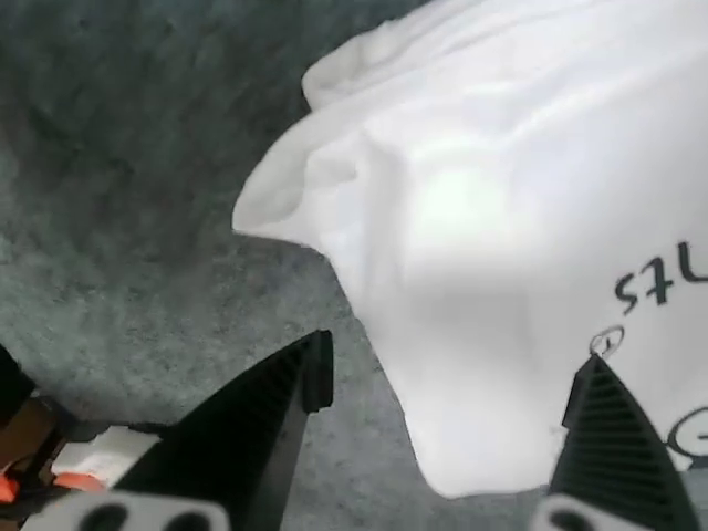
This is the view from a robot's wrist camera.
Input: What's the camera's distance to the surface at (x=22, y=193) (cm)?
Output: 14.1 cm
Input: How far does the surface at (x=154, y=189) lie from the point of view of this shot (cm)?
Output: 13.3 cm
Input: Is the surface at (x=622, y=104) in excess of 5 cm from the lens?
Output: Yes
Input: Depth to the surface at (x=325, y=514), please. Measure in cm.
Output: 26.4 cm
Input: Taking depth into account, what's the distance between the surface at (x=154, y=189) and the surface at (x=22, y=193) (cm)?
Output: 4.1 cm
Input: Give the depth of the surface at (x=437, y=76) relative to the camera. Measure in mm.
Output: 110 mm
